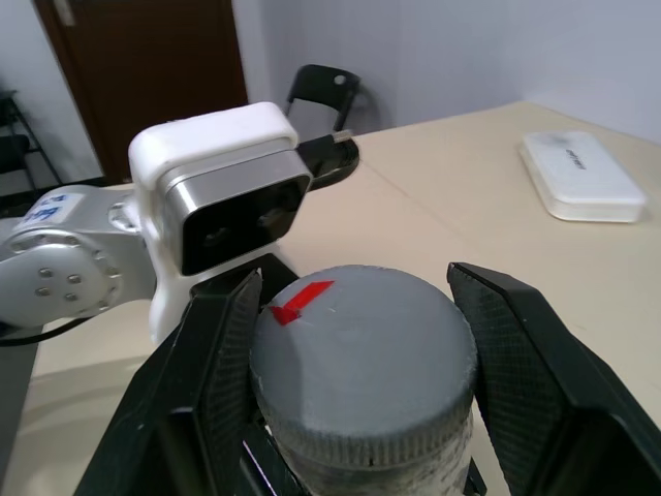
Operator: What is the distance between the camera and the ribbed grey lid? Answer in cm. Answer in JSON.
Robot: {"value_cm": 7.4}
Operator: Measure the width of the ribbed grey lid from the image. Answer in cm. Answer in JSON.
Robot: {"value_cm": 4.3}
